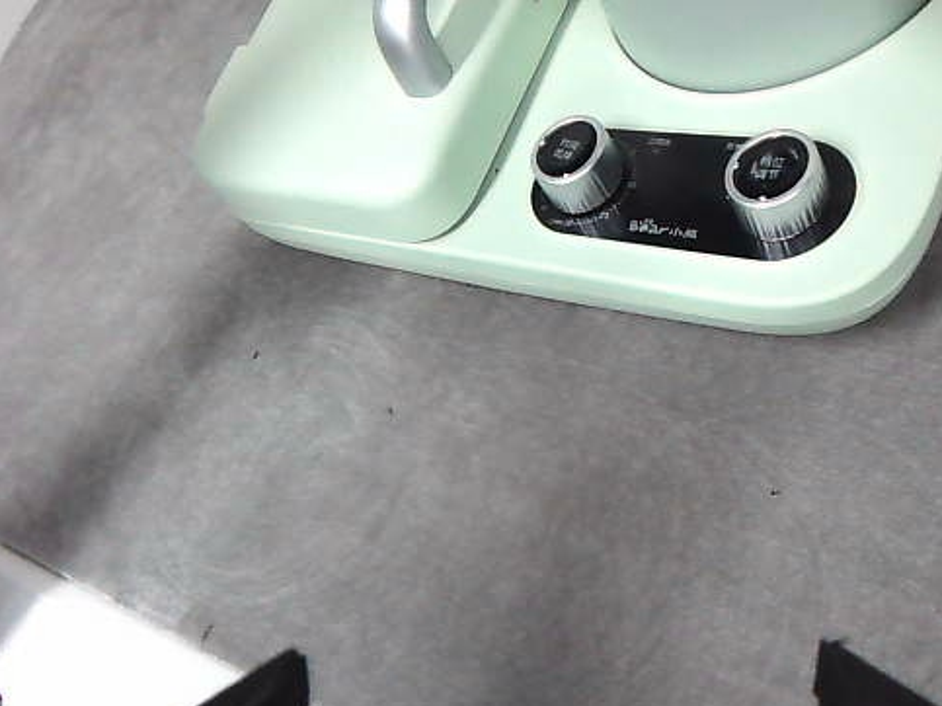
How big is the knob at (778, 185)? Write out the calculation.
Actual size ≈ 3.8 cm
Edges: (754, 137), (802, 233)
Size in pixels = √((802 − 754)² + (233 − 137)²) = 107 px
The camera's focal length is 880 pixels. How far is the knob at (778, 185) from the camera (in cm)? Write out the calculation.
Distance from the camera = focal length × actual size / size in pixels = 880 × 3.8 / 107 = 31.3 cm
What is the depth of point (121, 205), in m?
0.614
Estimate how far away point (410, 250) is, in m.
0.401
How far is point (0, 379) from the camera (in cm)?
60.1
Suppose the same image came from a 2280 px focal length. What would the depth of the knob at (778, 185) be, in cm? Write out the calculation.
Distance from the camera = focal length × actual size / size in pixels = 2280 × 3.8 / 107 = 81.0 cm
